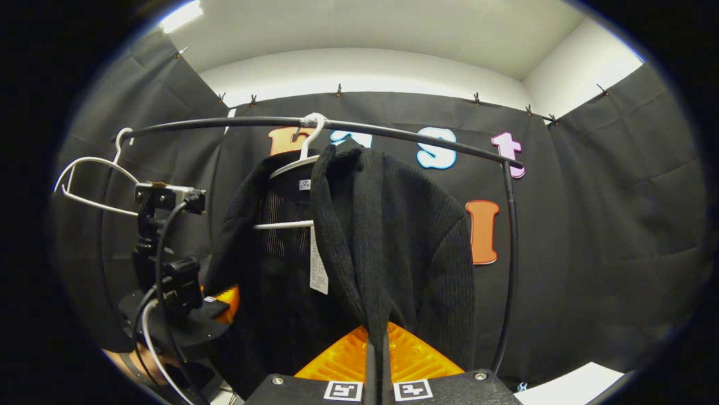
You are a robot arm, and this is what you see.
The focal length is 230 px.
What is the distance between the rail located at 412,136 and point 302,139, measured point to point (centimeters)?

They're about 86.3 cm apart.

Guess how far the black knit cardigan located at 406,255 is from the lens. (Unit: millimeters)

About 199 mm from the camera.

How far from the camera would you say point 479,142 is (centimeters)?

Depth: 103.8 cm.

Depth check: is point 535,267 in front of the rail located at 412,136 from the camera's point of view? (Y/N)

N

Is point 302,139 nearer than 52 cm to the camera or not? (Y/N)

N

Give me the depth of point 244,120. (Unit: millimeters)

About 329 mm from the camera.

